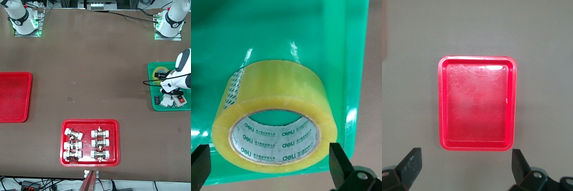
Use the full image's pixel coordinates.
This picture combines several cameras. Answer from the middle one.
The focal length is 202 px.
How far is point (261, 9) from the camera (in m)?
0.153
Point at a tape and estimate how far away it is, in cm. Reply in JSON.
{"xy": [272, 116], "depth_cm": 22.3}
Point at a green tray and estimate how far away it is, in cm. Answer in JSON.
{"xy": [323, 22], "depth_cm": 16.2}
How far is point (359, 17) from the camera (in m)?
0.144
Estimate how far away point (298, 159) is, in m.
0.197
